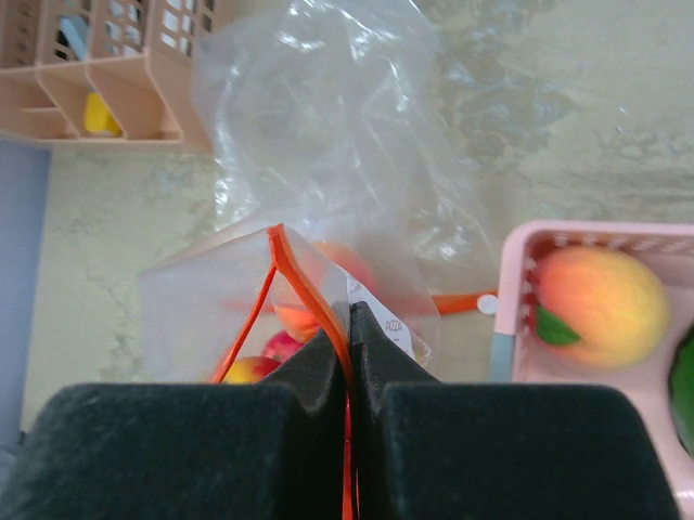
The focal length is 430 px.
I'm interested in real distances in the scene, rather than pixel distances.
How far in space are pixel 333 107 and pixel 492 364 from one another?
0.861 ft

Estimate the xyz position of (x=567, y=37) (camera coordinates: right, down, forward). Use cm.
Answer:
(15.4, -16.5, 30.3)

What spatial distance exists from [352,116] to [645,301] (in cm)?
26.4

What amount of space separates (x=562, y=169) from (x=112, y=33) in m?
0.443

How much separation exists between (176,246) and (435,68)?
12.45 inches

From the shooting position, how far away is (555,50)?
0.306m

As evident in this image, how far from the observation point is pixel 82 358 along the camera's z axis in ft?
1.726

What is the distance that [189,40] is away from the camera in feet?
1.301

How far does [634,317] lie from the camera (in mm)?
217

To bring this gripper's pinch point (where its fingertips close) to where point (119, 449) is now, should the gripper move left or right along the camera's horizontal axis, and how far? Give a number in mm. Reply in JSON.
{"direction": "left", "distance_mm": 16}

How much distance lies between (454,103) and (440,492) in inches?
13.67

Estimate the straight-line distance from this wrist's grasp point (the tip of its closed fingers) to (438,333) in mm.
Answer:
200

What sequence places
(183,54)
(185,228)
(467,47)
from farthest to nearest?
(185,228)
(183,54)
(467,47)

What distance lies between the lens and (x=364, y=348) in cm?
10.0

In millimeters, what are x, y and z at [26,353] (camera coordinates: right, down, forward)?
(-467, 125, 600)

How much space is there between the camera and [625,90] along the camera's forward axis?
28.7 centimetres

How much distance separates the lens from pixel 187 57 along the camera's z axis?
15.57 inches

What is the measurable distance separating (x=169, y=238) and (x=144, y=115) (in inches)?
5.27

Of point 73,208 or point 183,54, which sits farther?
point 73,208

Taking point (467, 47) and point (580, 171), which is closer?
point (580, 171)

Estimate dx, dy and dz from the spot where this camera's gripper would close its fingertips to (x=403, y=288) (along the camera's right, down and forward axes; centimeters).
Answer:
(4.1, 0.3, 19.6)

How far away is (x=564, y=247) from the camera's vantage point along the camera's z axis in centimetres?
25.1

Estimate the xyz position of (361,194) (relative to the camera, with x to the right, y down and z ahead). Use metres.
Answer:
(0.006, -0.061, 0.368)

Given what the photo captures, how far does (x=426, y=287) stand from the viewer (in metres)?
0.340

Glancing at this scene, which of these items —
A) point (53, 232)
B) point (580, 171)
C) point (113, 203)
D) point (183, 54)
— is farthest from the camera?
point (53, 232)

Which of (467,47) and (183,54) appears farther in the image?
(183,54)

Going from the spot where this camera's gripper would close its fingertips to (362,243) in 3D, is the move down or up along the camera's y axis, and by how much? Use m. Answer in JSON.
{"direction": "up", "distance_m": 0.035}
